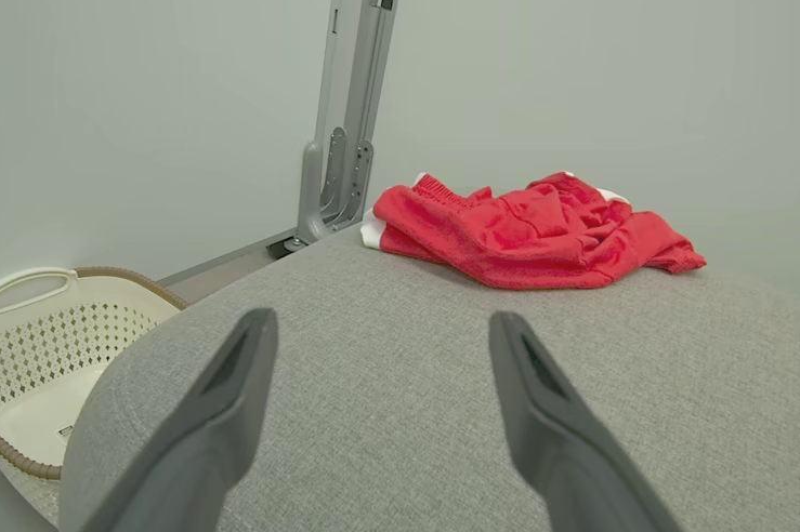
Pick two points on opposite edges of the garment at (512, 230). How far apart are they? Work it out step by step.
Physical size ≈ 27.1 cm
Edges: (363, 230), (672, 230)
Size in pixels = 672 - 363 = 309 px
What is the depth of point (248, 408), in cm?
8.5
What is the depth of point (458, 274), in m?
0.388
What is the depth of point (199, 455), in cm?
7.4
